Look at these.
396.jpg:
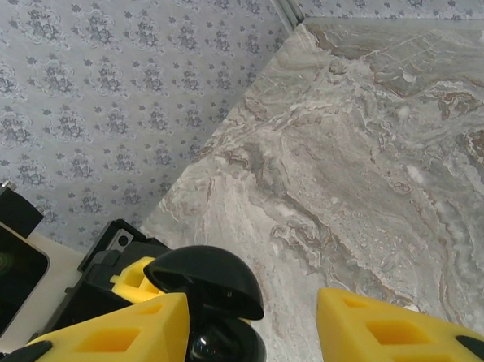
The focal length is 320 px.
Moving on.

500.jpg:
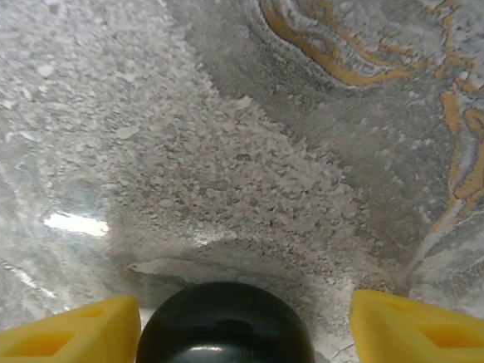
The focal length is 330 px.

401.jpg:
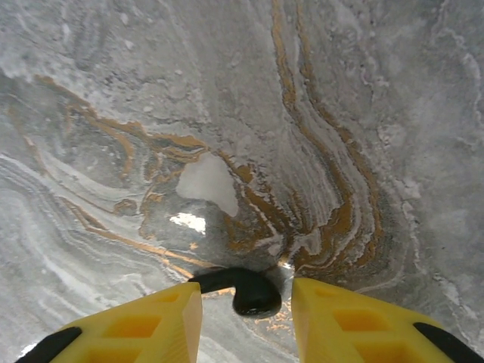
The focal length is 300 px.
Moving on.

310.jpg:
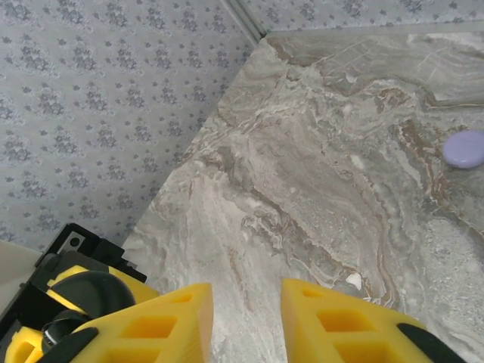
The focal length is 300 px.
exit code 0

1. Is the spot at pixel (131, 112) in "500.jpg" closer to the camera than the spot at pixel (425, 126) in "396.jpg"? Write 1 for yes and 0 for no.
1
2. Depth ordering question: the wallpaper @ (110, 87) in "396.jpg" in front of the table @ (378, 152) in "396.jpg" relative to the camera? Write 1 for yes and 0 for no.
0
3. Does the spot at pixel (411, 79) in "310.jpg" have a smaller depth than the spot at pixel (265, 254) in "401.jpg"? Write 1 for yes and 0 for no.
0
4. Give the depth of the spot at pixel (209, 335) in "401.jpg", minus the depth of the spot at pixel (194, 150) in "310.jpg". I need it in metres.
-0.632
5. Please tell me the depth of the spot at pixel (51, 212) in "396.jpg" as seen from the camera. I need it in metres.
0.646
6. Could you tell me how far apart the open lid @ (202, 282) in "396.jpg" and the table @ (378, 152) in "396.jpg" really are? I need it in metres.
0.430
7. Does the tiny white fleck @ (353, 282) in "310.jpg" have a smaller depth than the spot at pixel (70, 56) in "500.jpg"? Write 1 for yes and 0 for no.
0
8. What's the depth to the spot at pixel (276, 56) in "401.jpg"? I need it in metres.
0.078
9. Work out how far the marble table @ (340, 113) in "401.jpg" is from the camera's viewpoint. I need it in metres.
0.078
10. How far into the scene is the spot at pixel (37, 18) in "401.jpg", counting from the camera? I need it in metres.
0.092
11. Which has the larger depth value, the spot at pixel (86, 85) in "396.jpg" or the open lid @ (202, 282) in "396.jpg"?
spot at pixel (86, 85) in "396.jpg"
